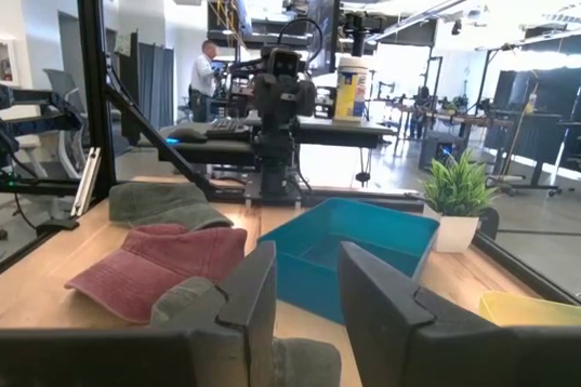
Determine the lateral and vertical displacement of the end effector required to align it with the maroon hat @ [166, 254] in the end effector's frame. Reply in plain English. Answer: To center the maroon hat @ [166, 254] on the tool axis, the gripper moves 0.146 m left and 0.158 m down.
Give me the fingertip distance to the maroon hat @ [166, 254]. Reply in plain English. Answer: From the end effector fingertips to the maroon hat @ [166, 254] it is 0.350 m.
